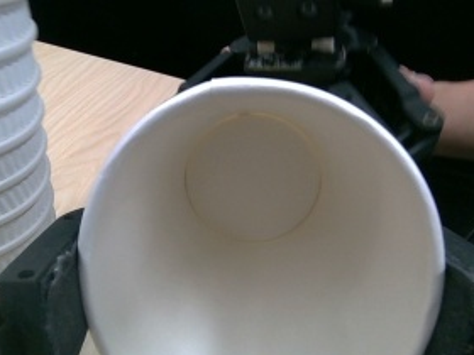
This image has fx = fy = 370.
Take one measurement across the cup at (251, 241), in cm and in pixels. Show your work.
Real size ≈ 7.2 cm
Edges: (80, 241), (442, 241)
Size in the image = 442 − 80 = 362 px
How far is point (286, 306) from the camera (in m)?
0.100
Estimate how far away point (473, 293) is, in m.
0.065
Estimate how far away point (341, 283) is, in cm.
9.4
